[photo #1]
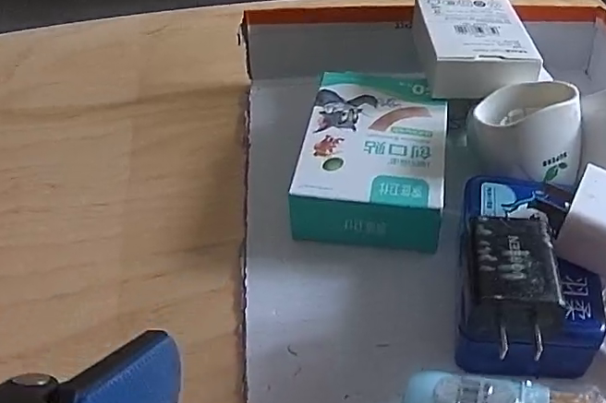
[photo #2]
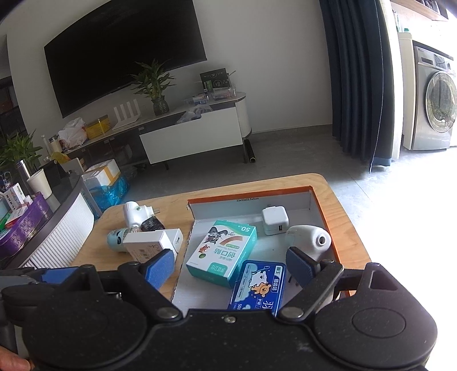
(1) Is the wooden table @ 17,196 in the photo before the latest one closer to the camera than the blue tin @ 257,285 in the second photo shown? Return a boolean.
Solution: false
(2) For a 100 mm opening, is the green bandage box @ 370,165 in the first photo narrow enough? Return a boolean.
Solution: true
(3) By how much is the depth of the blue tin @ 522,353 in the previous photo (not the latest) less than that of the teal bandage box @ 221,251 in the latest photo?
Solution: 43 mm
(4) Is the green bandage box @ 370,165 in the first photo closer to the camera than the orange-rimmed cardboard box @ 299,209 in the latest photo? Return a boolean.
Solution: true
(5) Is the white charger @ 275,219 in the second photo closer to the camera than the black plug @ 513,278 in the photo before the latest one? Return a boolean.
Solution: false
